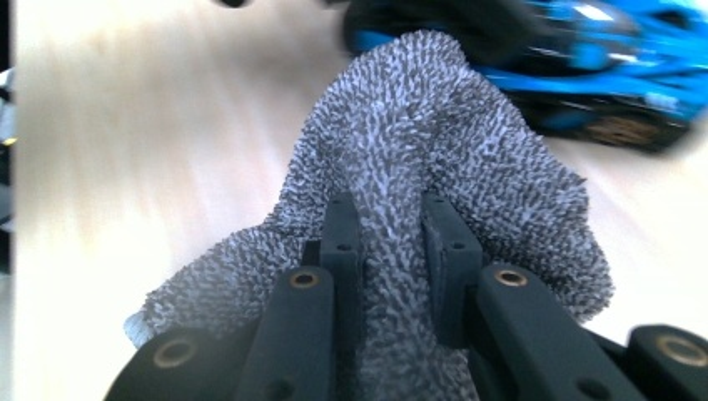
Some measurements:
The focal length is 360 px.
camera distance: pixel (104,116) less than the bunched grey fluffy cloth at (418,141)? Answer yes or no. No.
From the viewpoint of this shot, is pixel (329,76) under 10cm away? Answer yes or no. No.
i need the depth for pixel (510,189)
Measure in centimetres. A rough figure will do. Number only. 8
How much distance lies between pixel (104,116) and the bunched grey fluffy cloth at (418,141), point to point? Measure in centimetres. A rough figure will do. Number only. 22
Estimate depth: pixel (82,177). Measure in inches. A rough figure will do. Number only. 8
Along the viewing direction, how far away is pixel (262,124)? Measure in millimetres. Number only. 192
